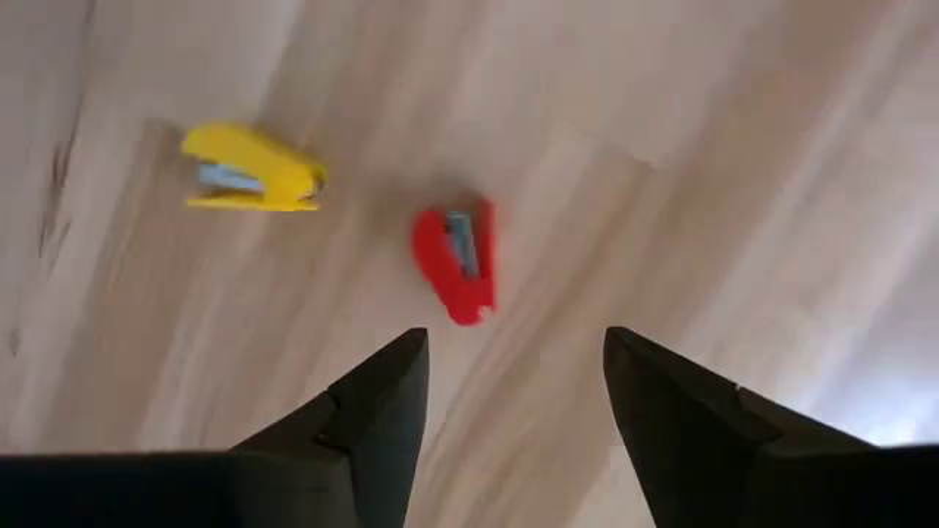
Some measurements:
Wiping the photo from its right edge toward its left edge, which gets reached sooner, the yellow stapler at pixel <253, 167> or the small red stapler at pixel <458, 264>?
the small red stapler

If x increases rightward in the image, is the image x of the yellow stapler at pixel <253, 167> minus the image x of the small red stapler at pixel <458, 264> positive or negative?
negative

